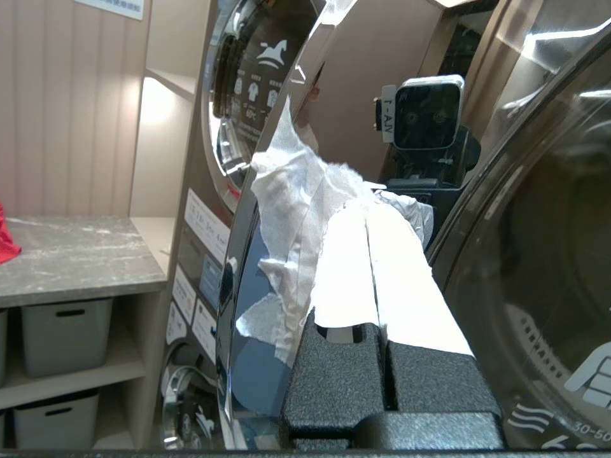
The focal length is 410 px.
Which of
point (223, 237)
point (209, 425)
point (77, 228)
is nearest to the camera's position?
point (223, 237)

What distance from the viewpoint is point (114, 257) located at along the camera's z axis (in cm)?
142.6

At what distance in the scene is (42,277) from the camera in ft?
4.203

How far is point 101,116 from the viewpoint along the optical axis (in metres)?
1.560

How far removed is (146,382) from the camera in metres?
1.536

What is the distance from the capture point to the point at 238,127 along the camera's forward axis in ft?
3.055

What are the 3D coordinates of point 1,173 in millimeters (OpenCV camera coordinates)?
(-1068, -194, 1521)

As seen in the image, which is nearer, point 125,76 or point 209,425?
point 209,425

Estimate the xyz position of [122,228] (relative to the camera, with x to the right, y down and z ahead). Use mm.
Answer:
(-690, -1, 1612)

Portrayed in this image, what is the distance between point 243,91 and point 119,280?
75.4cm

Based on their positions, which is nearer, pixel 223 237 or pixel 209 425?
pixel 223 237

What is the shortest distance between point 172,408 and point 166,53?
119.7 cm

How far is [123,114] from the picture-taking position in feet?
5.188

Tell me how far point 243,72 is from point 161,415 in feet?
3.615

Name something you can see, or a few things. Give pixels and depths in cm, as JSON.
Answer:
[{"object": "beige slatted wall", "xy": [30, 101], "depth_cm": 147.0}, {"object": "grey marble counter", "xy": [49, 261], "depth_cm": 136.2}]

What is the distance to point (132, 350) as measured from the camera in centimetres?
162.0

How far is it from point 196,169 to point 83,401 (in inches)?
39.85

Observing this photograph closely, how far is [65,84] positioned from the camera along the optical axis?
1.486 m
